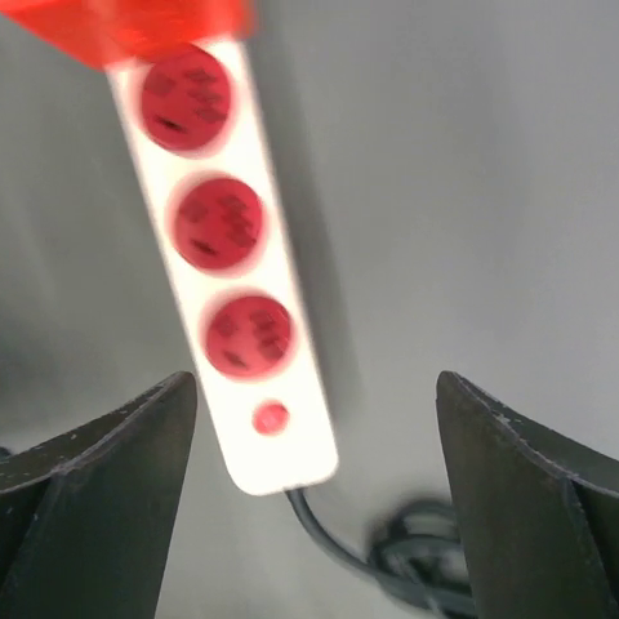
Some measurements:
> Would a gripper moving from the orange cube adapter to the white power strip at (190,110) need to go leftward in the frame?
no
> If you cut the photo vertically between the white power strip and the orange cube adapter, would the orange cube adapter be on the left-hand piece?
yes
